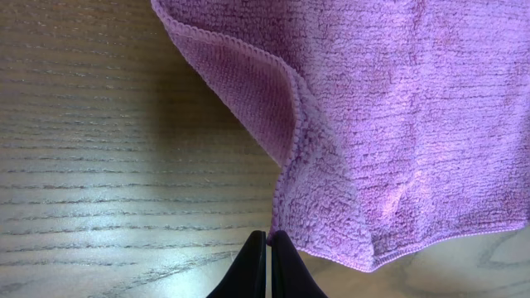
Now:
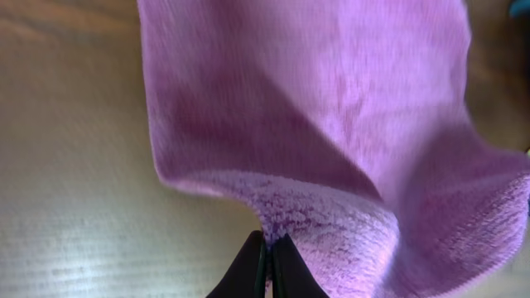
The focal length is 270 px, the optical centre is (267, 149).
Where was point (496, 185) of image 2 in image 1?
out of view
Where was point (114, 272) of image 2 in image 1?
[120, 187]
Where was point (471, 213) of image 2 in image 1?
out of view
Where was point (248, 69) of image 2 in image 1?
out of view
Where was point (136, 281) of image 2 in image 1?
[148, 201]
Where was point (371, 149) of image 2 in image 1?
[450, 56]
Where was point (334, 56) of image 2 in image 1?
out of view
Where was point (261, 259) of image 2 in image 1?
on the gripper
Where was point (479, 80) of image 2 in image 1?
out of view
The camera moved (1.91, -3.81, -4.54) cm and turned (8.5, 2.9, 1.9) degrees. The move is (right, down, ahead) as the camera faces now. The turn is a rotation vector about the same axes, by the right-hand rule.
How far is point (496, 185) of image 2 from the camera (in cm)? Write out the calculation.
Match in image 1: out of view, so can't triangulate
Depth by eye ≈ 19.2 cm
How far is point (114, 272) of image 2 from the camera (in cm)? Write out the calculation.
Match in image 1: (120, 187)
Lens distortion: small
With the camera's turn undone = (120, 187) rotated by (-8.5, -2.9, -1.9) degrees = (98, 236)
Disparity in y = 236 - 272 = -36 px
Pixels from centre = 236 - 149 = 87 px
Depth = (focal length × move down - pixels from centre × move ahead) / disparity = (270 × (-3.81) - 87 × (-4.54)) / (-36) = (-1028.7 - (-394.98)) / (-36) = -633.72 / (-36) = 17.6 cm
